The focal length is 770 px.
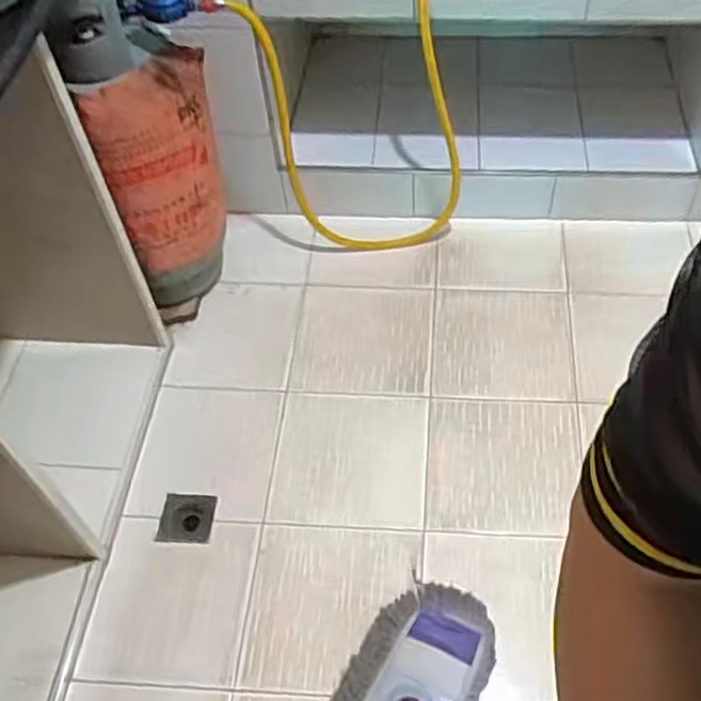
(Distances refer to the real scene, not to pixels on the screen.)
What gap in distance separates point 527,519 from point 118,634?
2.398 ft

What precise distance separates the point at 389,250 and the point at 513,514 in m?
0.692

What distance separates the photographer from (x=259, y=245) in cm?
181.6

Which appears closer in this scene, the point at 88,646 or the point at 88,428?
the point at 88,646

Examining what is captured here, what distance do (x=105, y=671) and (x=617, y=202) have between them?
1406 millimetres

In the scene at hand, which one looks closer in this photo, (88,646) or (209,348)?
(88,646)

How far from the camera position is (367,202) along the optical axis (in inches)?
71.22

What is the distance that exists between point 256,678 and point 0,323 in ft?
2.988

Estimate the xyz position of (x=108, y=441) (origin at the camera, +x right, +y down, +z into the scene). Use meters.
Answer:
(-0.459, 0.176, 1.494)

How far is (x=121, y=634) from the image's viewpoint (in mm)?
1299

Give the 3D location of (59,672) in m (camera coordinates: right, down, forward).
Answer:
(-0.473, 0.527, 1.261)

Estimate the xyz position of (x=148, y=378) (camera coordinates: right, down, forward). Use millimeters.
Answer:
(-406, 60, 1593)

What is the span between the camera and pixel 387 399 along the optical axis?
5.118 feet

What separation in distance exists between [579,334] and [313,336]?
56.5 centimetres

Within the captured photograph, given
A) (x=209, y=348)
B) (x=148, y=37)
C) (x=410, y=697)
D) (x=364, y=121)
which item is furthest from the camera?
(x=364, y=121)

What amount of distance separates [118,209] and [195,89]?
261 millimetres

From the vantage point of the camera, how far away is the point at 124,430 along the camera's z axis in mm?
1515

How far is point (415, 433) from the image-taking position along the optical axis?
4.975ft

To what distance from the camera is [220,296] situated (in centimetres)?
171.4

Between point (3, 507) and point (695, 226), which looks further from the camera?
point (695, 226)

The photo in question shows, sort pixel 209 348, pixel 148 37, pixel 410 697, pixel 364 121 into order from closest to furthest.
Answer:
pixel 410 697 < pixel 148 37 < pixel 209 348 < pixel 364 121

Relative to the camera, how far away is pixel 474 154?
5.685 feet

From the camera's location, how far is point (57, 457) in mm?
1443
